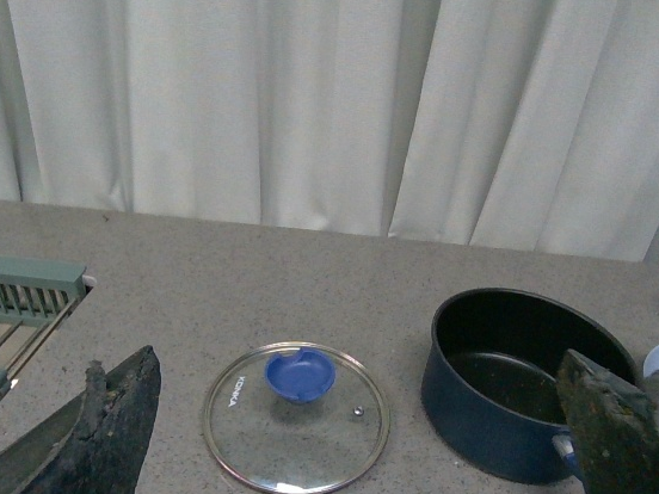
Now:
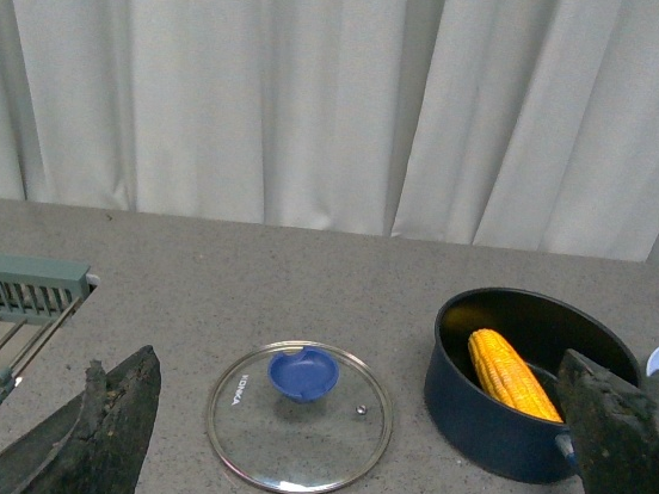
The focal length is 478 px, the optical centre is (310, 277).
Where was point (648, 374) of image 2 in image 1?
[647, 374]
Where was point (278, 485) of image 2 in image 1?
[275, 486]
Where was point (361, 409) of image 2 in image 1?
[358, 410]
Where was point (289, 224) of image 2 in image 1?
[286, 225]
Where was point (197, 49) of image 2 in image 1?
[193, 49]
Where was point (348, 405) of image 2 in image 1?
[344, 406]
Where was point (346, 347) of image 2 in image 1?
[343, 348]
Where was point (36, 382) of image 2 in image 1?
[31, 384]
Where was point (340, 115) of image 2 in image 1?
[337, 115]
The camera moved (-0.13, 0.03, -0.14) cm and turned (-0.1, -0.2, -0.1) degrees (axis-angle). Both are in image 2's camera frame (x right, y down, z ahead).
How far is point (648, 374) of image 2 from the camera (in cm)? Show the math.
Same point in image 1: (647, 374)
Lens distortion: small
Corrected for the turn = (647, 374) rotated by (0.1, 0.2, 0.1) degrees = (649, 374)
Disparity in x = 649 - 648 = 1 px, too small to triangulate
Depth: about 49.1 cm
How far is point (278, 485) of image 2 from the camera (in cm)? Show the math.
Same point in image 1: (275, 486)
Lens distortion: small
Corrected for the turn = (275, 486) rotated by (0.1, 0.2, 0.1) degrees = (276, 485)
Disparity in x = 276 - 278 = -2 px, too small to triangulate
Depth: about 37.9 cm
